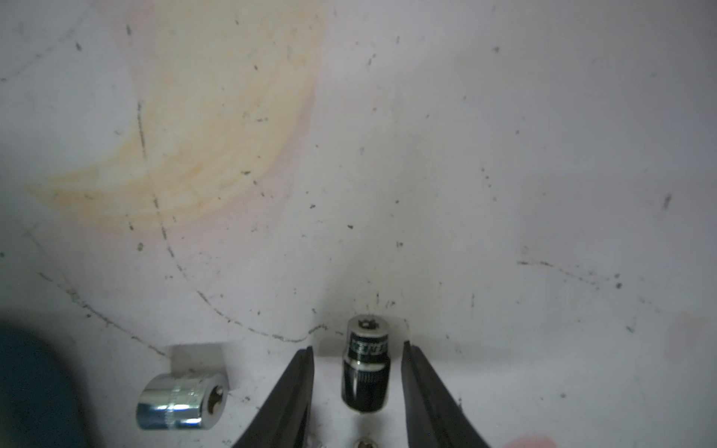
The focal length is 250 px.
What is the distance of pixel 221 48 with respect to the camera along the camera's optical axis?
0.09 metres

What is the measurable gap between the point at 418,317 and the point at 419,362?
1.9cm

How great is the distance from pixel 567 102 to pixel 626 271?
0.06 meters

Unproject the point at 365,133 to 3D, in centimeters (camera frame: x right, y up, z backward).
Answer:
(0.4, 2.9, -8.9)

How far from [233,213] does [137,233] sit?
0.04 metres

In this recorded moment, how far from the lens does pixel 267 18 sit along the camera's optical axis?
85mm

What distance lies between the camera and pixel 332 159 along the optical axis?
91mm

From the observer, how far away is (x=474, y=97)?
0.09 meters

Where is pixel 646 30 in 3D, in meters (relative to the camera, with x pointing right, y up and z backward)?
(0.093, 0.056, -0.079)

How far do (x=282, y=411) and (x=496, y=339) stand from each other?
0.08m

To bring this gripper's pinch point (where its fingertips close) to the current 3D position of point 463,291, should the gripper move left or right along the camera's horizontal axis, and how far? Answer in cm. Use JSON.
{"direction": "right", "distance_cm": 4.1}

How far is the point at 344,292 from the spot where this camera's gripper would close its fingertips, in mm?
25

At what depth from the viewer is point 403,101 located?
0.285 ft

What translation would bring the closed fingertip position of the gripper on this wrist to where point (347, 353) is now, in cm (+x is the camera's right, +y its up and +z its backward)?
(-0.3, 0.6, 0.4)

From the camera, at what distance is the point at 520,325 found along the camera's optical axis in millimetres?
97

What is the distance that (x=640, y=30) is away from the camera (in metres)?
0.08

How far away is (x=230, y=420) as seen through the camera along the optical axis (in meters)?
0.11

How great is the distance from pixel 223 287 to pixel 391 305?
68 millimetres

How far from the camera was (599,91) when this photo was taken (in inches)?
3.26

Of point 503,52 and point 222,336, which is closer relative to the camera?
point 503,52

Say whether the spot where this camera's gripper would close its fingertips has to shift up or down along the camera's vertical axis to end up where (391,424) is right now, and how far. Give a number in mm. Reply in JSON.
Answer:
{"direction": "down", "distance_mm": 31}

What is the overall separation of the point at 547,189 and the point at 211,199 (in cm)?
12.3

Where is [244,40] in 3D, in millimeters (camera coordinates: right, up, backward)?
(-38, 57, -86)
